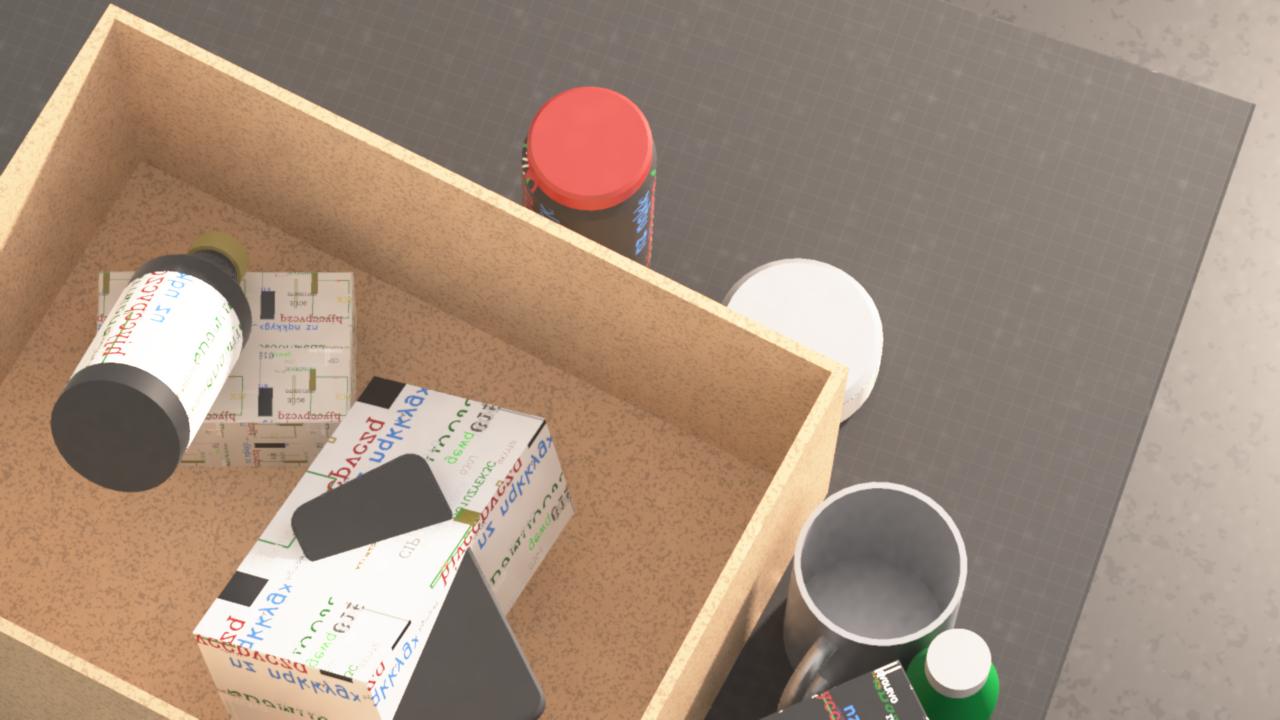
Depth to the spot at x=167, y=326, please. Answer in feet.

about 7.3 feet

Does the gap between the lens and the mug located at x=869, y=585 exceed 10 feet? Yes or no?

no

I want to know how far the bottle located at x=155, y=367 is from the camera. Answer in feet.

about 7.3 feet

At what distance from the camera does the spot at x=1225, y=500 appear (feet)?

about 10.0 feet

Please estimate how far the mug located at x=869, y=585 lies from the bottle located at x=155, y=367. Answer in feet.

about 1.3 feet

